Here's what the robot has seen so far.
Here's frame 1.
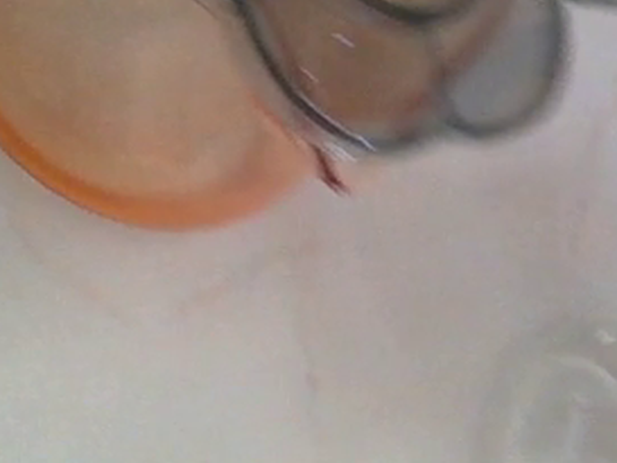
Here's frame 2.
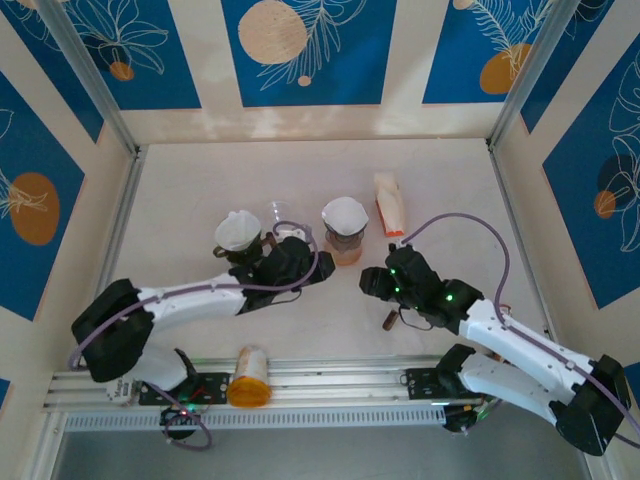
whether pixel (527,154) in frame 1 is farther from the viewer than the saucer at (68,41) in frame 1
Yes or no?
yes

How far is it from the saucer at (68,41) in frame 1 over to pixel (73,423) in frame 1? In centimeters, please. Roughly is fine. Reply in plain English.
Roughly 9 cm.

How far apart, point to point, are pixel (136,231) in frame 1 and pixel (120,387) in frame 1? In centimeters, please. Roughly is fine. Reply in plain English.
They're about 4 cm apart.

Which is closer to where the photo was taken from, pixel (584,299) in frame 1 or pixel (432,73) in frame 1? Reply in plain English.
I'd say pixel (432,73) in frame 1.

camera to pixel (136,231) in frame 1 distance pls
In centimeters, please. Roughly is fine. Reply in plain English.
The camera is 21 cm from pixel (136,231) in frame 1.

